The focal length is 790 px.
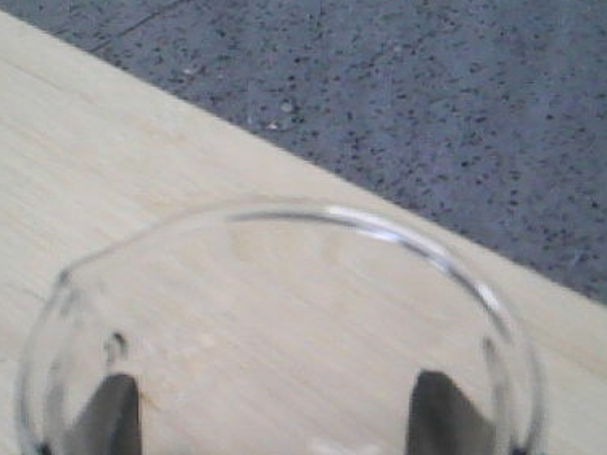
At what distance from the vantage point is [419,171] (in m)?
0.218

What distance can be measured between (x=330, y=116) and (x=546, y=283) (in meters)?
0.094

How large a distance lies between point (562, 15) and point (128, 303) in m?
0.235

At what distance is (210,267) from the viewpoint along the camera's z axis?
9.2 cm

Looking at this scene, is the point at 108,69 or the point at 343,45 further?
the point at 343,45

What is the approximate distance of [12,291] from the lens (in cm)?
16.0

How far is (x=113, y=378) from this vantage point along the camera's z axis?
0.091m

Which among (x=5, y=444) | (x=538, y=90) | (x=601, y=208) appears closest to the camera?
(x=5, y=444)

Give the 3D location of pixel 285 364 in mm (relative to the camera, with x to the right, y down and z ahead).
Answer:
(-2, 18, 104)

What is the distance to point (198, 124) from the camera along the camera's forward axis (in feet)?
0.659

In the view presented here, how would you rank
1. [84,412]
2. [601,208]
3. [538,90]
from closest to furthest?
[84,412] < [601,208] < [538,90]

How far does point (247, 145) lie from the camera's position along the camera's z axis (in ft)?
0.640

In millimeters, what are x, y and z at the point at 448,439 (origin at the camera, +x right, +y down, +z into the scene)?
(17, 25, 94)

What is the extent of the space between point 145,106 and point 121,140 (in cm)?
1.5

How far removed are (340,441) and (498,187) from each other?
0.395 ft

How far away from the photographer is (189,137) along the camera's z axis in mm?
197

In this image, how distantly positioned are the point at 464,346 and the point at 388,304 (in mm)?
12

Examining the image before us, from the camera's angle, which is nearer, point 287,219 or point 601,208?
point 287,219

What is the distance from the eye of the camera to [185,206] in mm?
179

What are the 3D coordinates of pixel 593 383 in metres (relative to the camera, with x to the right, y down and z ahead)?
(0.053, 0.029, 0.148)

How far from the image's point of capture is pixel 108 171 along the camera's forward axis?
188mm

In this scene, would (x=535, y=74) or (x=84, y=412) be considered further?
(x=535, y=74)

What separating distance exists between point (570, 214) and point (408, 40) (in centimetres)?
9.1
